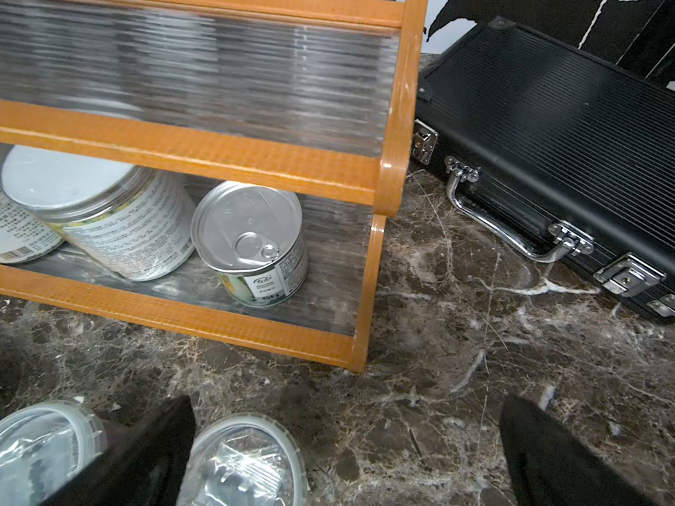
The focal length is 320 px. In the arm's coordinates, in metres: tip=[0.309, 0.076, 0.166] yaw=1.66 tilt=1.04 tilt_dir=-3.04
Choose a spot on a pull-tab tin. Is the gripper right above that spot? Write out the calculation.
Pull-tab tin: pixel (253, 244)
Spot straight below the gripper: (344, 435)
Gap right in the picture ≈ -0.062 m
Gap up in the picture ≈ 0.097 m
Picture right, in the arm's axes = (cos(yaw), sin(yaw)) = (cos(1.66), sin(1.66)) = (-0.089, 0.996)
Picture up, in the arm's axes = (-sin(yaw), cos(yaw)) = (-0.996, -0.089)
Move = gap right × picture right + gap up × picture up = -0.062 × (-0.089, 0.996) + 0.097 × (-0.996, -0.089) = (-0.091, -0.070) m
Target = tip + move = (0.309, 0.076) + (-0.091, -0.070) = (0.218, 0.006) m
Length of the move = √((-0.091)² + (-0.070)²) = 0.115 m
Lined up (within 0.02 m)? 0.115 ≥ 0.02, so no
